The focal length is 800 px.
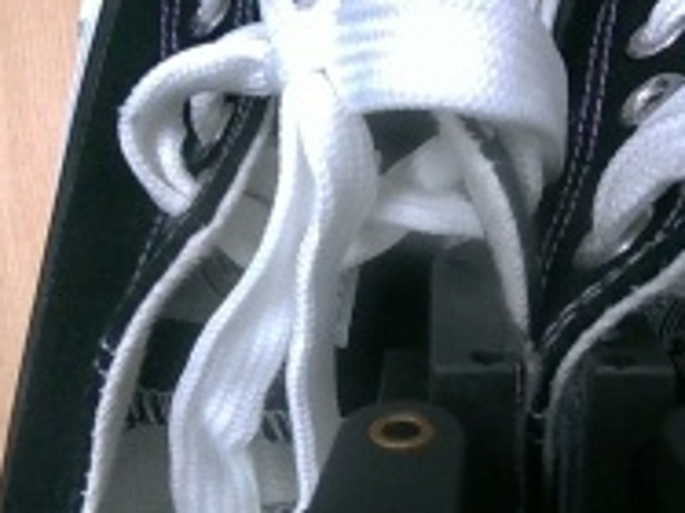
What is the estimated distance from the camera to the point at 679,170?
0.088 meters

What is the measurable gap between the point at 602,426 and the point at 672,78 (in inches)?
2.08

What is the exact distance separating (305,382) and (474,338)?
2.1 cm

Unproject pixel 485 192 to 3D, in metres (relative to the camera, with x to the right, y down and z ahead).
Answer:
(0.017, -0.008, 0.094)

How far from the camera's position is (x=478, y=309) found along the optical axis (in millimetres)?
91

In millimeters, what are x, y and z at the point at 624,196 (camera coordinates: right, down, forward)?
(34, -7, 92)

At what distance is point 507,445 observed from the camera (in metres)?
0.080

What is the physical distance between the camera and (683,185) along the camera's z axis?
3.58 inches

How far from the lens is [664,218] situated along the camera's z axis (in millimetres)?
91

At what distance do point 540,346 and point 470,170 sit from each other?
0.022 meters

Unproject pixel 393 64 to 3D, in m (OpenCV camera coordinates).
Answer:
(0.006, -0.021, 0.087)

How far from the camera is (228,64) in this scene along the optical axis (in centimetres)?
10.2

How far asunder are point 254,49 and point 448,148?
1.04 inches

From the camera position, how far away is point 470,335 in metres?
0.086

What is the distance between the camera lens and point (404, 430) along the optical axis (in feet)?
0.249

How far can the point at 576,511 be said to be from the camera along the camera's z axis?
0.257 ft

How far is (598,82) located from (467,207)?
33mm
